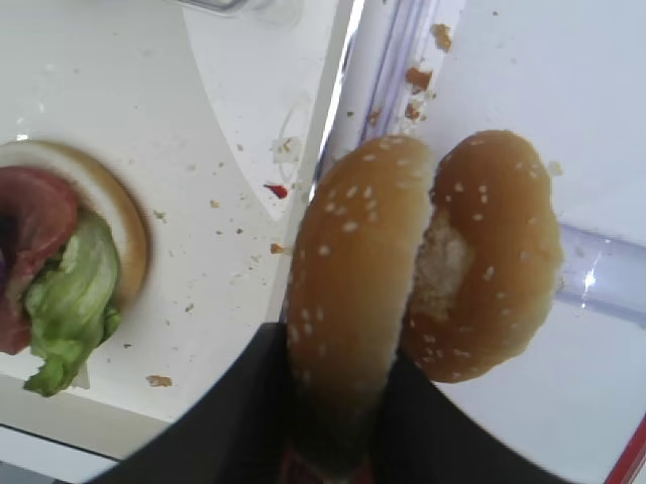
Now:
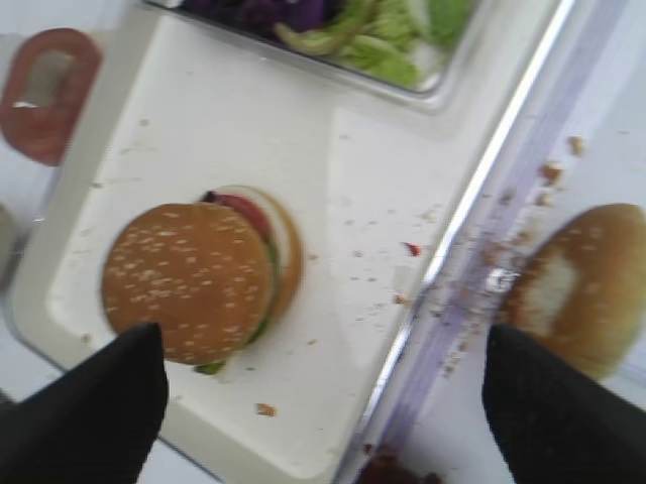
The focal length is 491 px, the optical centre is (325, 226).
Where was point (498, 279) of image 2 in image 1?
hidden
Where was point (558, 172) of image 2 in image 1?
[427, 75]
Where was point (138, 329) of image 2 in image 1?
on the gripper
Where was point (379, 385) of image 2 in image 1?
hidden
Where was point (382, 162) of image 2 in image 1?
[215, 88]
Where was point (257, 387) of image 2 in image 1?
[141, 364]
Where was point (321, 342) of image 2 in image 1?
[199, 306]
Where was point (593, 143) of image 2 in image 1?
[459, 32]
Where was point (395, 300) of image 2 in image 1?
[271, 250]
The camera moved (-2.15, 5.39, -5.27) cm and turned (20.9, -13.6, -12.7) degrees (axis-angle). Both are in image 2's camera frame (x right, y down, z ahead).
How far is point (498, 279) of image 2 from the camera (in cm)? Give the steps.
In image 1: hidden, so can't triangulate
Depth by eye ≈ 25.4 cm
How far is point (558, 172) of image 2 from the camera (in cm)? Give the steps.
In image 1: (427, 75)
Lens distortion: small
Corrected for the turn = (427, 75) rotated by (-20.9, 13.6, 12.7) degrees = (564, 294)
Parallax in y = 294 − 172 = 122 px
Pixels from centre = 294 − 226 = 68 px
Depth = (focal length × move down − pixels from centre × move ahead) ÷ parallax = (491 × 5.39 − 68 × (-5.27)) ÷ 122 = (2646.49 − (-358.36)) ÷ 122 = 3004.85 ÷ 122 = 24.6 cm
